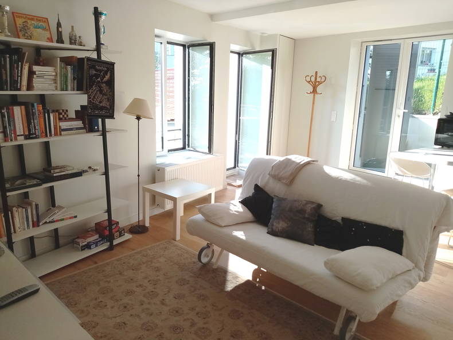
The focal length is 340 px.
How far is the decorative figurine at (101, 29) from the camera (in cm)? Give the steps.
Endpoints: (101, 10), (101, 46)
Actual size ~ 29.8 cm
Size in pixels = 46 - 10 = 36 px
Distance = focal length * actual size / size in pixels = 340 * 29.8 / 36 = 281.4 cm
